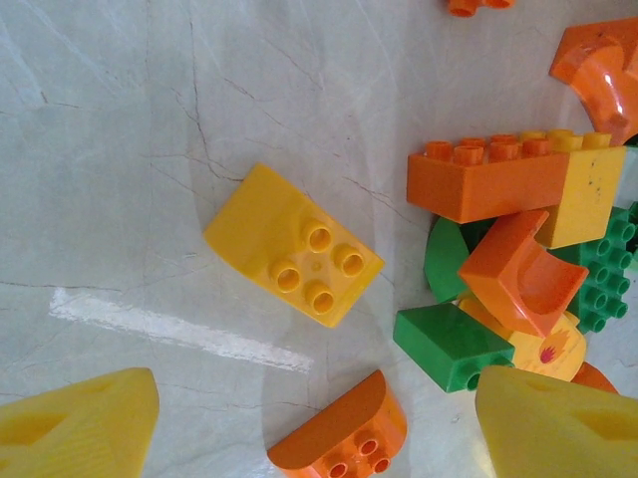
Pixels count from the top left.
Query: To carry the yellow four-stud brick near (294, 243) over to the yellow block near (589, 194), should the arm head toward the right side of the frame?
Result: Yes
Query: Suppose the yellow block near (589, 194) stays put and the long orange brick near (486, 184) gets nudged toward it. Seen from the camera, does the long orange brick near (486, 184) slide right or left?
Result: Right
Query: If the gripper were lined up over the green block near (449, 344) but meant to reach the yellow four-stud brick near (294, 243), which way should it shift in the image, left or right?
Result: Left
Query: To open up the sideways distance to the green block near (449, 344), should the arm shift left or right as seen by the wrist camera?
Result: Left
